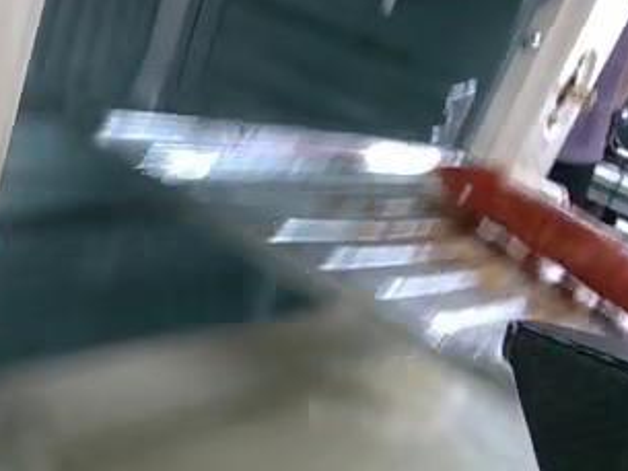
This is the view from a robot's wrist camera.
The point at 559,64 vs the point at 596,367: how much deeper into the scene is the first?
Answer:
11in.
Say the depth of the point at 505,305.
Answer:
10in.
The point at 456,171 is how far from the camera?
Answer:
13in.
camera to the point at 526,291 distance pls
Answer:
10in.
